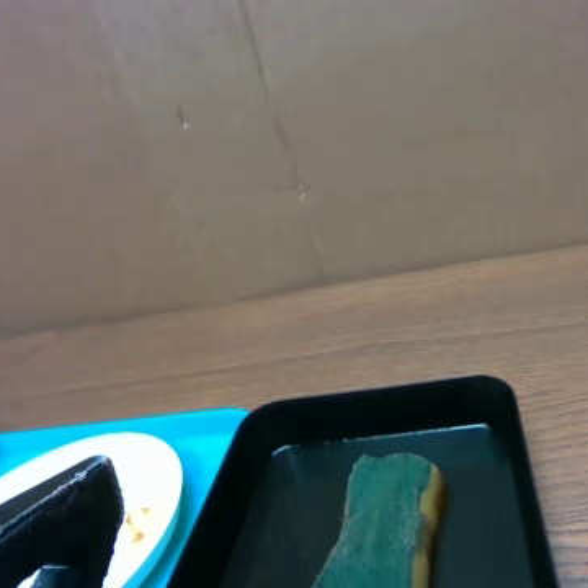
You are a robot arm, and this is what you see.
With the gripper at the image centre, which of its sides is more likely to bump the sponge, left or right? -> right
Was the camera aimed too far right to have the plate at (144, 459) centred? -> yes
